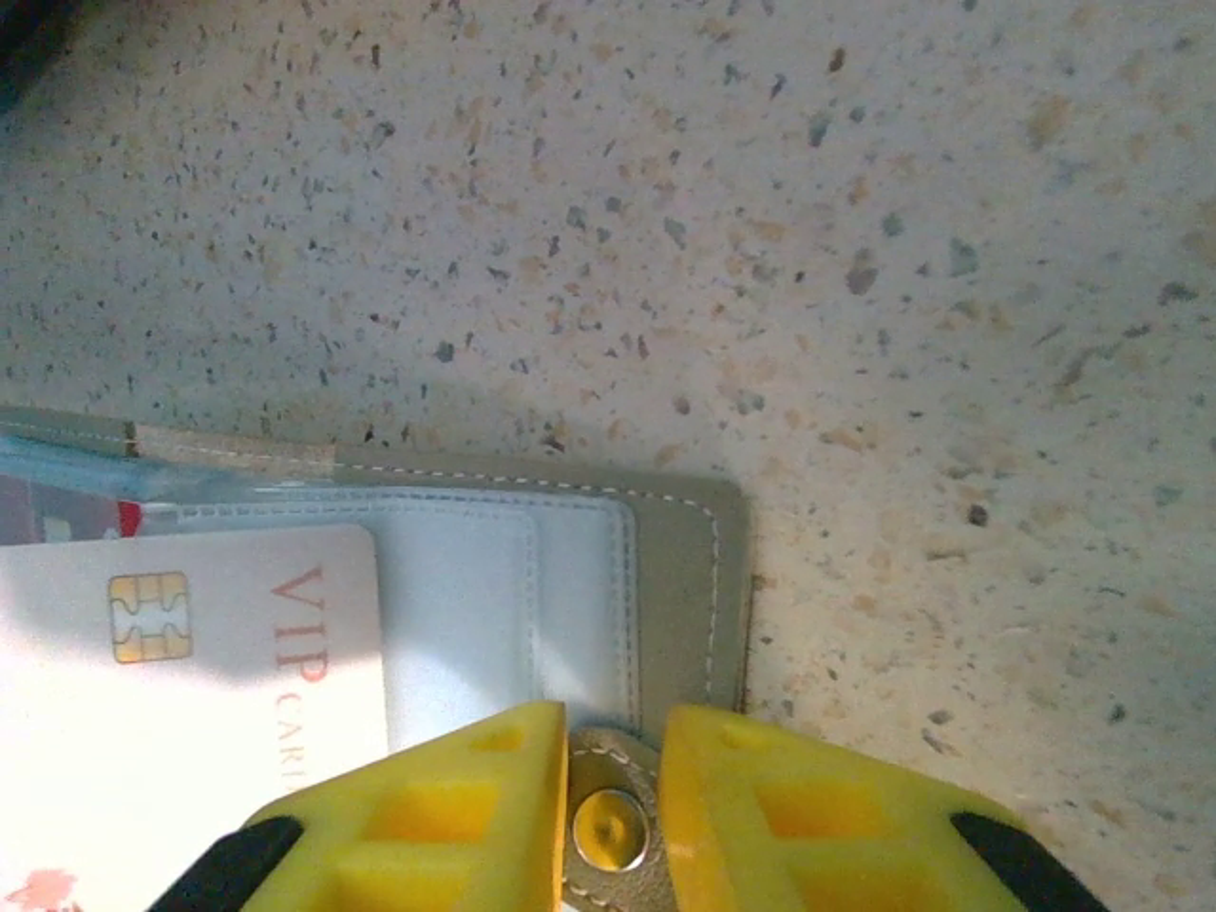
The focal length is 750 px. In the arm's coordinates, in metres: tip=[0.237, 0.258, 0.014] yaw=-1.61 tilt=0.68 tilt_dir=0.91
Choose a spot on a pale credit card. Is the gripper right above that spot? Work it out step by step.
Pale credit card: at (190, 705)
Where the gripper would land: (621, 739)
Gap right in the image ~ -0.046 m
Gap up in the image ~ 0.004 m
Image right, in the arm's axes = (cos(yaw), sin(yaw)) = (cos(-1.61), sin(-1.61)) = (-0.039, -0.999)
Image up, in the arm's axes = (-sin(yaw), cos(yaw)) = (0.999, -0.039)
Move = gap right * image right + gap up * image up = -0.046 * (-0.039, -0.999) + 0.004 * (0.999, -0.039) = (0.006, 0.046) m
New position = tip + move = (0.237, 0.258) + (0.006, 0.046) = (0.243, 0.304) m
Length of the move = sqrt(0.006**2 + 0.046**2) = 0.046 m
Lined up (within 0.02 m)? 0.046 >= 0.02, so no
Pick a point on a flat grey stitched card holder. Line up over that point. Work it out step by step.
Flat grey stitched card holder: at (675, 551)
Where the gripper would land: (621, 739)
Gap right in the image ~ 0.005 m
Gap up in the image ~ 0.024 m
Image right, in the arm's axes = (cos(yaw), sin(yaw)) = (cos(-1.61), sin(-1.61)) = (-0.039, -0.999)
Image up, in the arm's axes = (-sin(yaw), cos(yaw)) = (0.999, -0.039)
Move = gap right * image right + gap up * image up = 0.005 * (-0.039, -0.999) + 0.024 * (0.999, -0.039) = (0.024, -0.006) m
New position = tip + move = (0.237, 0.258) + (0.024, -0.006) = (0.261, 0.252) m
Length of the move = sqrt(0.024**2 + (-0.006)**2) = 0.025 m
Lined up already (within 0.02 m)? 0.025 >= 0.02, so no
